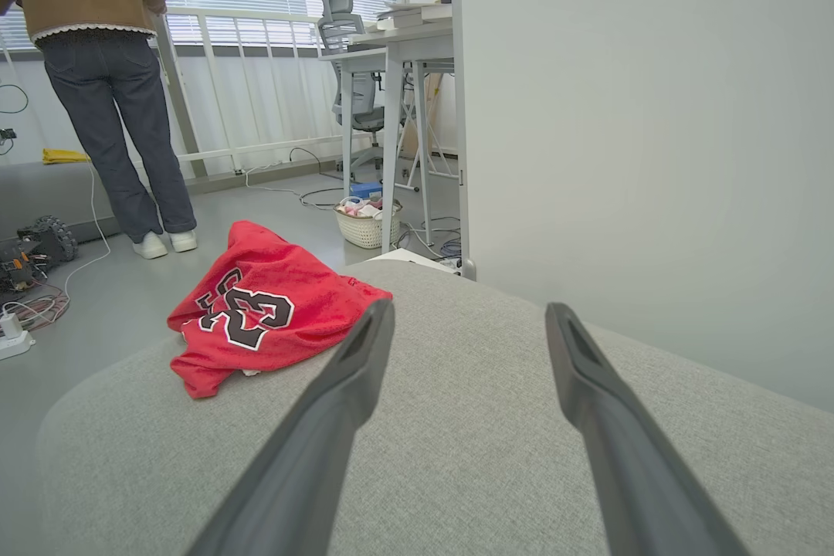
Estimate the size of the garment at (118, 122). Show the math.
Physical size ~ 74.9 cm
Opposite edges: (91, 30), (151, 231)
Size in pixels = sqrt((151 - 91)**2 + (231 - 30)**2) = 210 px
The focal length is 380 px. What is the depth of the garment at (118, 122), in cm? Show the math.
Depth = focal length * physical size / size in pixels = 380 * 74.9 / 210 = 135.5 cm
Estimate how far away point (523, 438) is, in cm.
30.0
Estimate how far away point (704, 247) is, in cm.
52.1
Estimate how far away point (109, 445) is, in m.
0.33
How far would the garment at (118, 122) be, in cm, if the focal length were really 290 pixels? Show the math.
Depth = focal length * physical size / size in pixels = 290 * 74.9 / 210 = 103.4 cm
